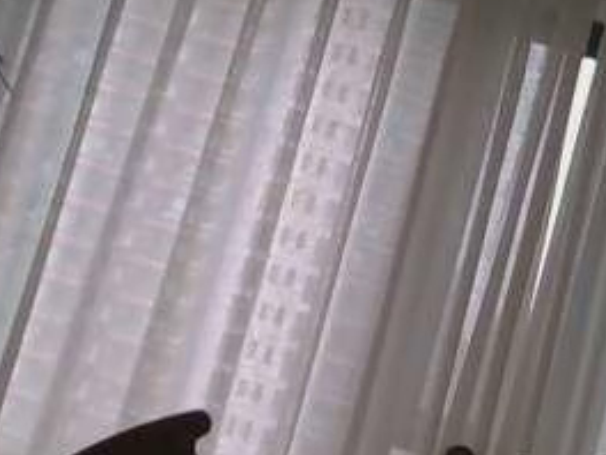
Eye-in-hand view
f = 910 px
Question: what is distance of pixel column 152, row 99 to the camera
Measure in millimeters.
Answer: 2502mm

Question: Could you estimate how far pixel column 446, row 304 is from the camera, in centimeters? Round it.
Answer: 252cm

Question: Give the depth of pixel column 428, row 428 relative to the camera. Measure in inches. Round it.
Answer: 97in

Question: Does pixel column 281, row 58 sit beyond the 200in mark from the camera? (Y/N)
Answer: N

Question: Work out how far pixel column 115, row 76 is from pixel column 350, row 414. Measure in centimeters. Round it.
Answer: 113cm

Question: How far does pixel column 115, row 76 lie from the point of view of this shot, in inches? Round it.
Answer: 98in

